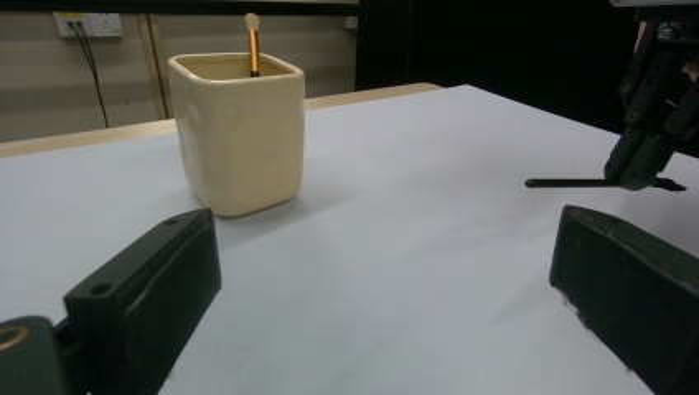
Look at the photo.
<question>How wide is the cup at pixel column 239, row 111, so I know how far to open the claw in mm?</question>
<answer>93 mm</answer>
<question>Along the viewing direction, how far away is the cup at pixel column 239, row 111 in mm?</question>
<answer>237 mm</answer>
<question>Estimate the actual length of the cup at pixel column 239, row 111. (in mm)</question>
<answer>135 mm</answer>
